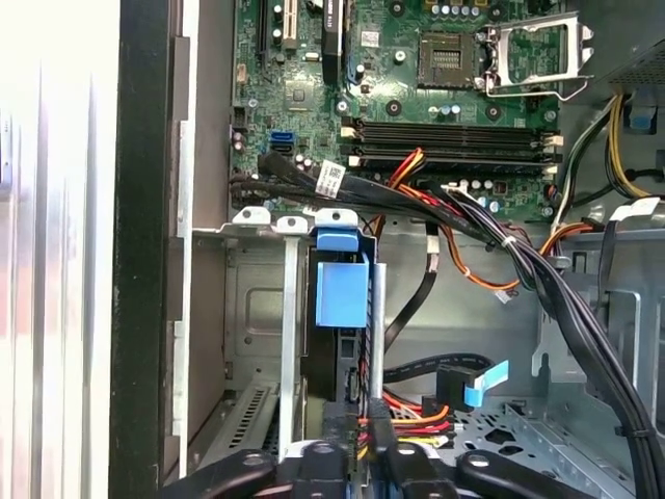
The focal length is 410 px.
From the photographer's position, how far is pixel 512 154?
0.990 feet

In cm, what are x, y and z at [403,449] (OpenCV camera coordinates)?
(2.0, 5.2, 11.0)

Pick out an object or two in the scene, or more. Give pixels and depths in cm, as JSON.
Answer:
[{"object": "disk", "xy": [342, 295], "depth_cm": 16.8}]

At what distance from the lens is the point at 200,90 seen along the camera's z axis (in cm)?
22.8

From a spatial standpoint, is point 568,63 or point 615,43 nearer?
point 615,43

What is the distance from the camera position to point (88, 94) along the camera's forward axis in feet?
1.052

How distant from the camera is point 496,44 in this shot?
30.1 cm

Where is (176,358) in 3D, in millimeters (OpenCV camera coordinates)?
(-59, 40, 157)

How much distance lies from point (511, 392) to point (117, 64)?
33.7cm

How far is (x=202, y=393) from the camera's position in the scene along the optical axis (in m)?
0.246

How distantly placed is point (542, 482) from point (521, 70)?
0.299m

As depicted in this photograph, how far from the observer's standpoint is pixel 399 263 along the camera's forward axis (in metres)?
0.324

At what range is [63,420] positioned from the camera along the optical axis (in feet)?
1.067

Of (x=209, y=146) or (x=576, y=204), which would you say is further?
(x=576, y=204)

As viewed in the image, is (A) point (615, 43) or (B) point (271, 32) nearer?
(A) point (615, 43)

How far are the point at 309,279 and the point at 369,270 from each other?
2.7cm

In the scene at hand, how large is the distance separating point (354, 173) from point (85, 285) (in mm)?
228

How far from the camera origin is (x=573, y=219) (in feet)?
1.049
